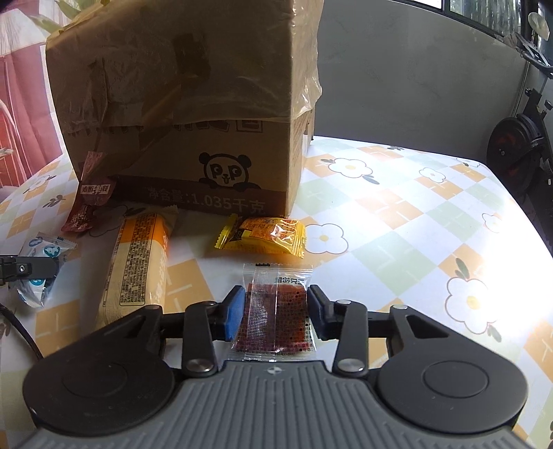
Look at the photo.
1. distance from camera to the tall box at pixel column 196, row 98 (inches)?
About 6.5 inches
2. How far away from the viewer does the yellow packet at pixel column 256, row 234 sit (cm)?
About 20.3 centimetres
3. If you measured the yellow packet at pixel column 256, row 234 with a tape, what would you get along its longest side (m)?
About 0.070 metres
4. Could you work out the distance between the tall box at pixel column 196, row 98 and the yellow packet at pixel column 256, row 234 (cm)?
About 11.4 centimetres
